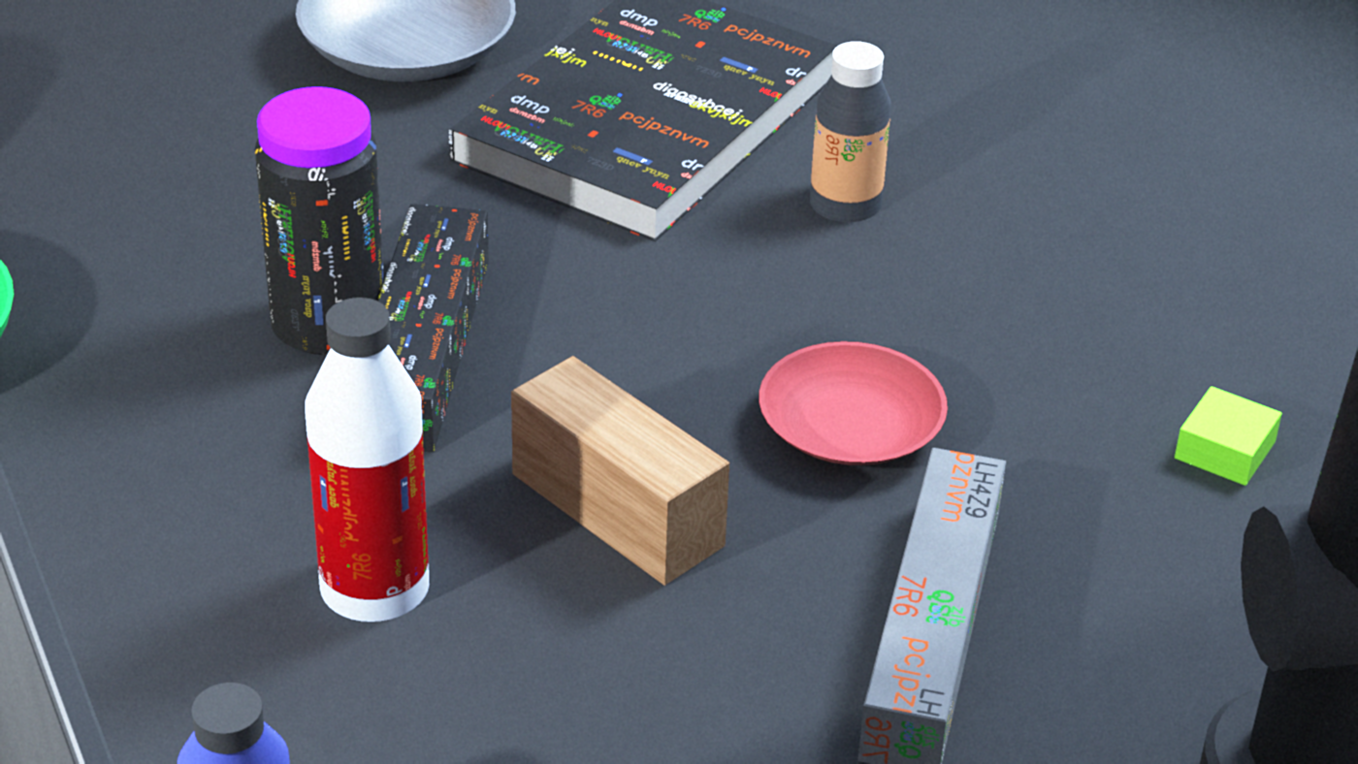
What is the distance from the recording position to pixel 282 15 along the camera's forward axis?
69.29 inches

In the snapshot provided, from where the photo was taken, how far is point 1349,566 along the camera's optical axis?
3.601 feet

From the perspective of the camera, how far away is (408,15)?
1756mm

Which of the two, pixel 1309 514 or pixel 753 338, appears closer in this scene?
pixel 1309 514

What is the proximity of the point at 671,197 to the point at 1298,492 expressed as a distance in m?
0.417

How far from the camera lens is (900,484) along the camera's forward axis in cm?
140.2

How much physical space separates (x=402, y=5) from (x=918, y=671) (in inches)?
28.50

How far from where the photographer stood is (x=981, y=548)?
1305 mm

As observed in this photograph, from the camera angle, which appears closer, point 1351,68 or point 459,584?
point 459,584

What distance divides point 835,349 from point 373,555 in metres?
0.320

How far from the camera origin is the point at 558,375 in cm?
137.1

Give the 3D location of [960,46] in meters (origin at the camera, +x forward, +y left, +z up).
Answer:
(1.754, -0.192, 0.229)

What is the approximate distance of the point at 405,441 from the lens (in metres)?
1.246

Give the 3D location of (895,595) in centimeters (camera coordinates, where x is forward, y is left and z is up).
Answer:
(127.6, -10.7, -10.6)

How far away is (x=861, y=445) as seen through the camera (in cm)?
142.0

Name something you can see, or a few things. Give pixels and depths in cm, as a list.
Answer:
- box (932, 612): 126.8 cm
- block (620, 469): 131.6 cm

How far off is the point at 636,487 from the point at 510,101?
0.410 m

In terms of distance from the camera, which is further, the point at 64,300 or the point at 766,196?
the point at 766,196
